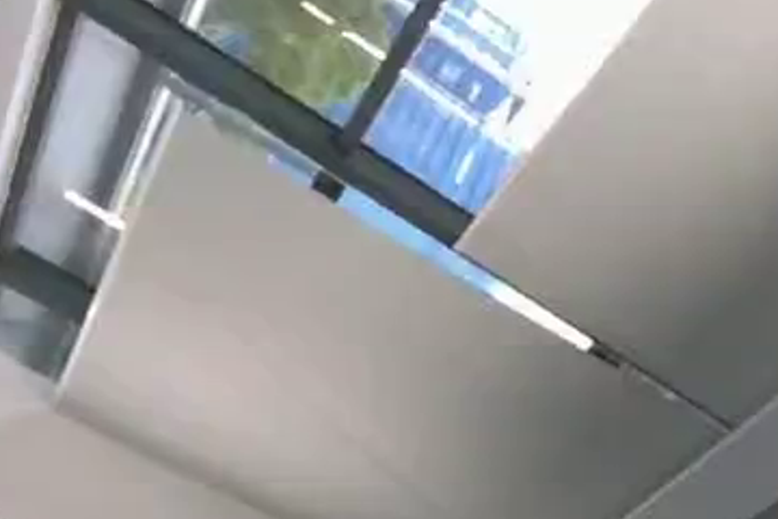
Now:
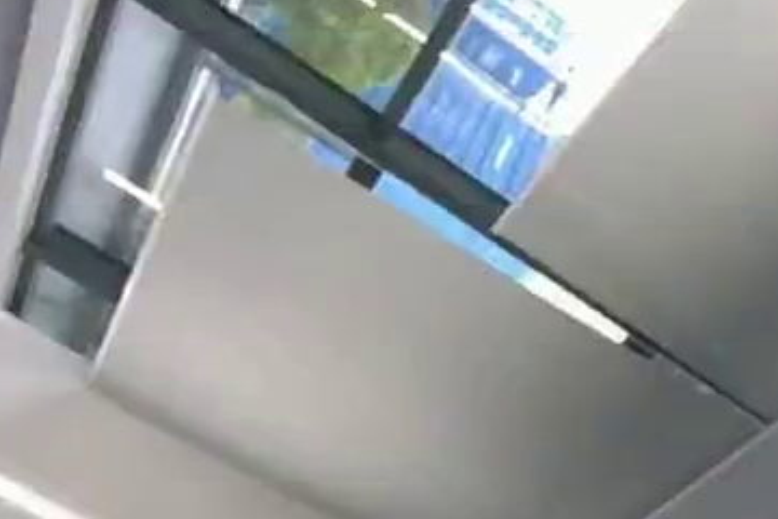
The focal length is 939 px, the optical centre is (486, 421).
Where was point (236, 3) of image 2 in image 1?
[195, 21]
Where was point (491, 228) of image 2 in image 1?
[456, 240]
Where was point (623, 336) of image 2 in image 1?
[588, 344]
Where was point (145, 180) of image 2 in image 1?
[107, 200]
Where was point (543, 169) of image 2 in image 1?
[506, 181]
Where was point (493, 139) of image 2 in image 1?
[454, 153]
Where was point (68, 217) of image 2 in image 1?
[29, 238]
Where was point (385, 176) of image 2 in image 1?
[349, 190]
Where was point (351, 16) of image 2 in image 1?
[309, 33]
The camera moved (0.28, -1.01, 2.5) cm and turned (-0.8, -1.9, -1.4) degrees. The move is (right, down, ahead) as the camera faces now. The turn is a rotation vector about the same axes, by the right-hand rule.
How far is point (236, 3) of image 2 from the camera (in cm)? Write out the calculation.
Match in image 1: (195, 21)
Lens distortion: small
Corrected for the turn = (195, 21) rotated by (0.8, 1.9, 1.4) degrees = (237, 3)
Parallax in x = 237 - 236 = 1 px, too small to triangulate
Depth ≈ 300.1 cm
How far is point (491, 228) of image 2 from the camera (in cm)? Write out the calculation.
Match in image 1: (456, 240)
Lens distortion: small
Corrected for the turn = (456, 240) rotated by (0.8, 1.9, 1.4) degrees = (492, 226)
Parallax in y = 226 - 228 = -2 px, too small to triangulate
Depth ≈ 319.4 cm
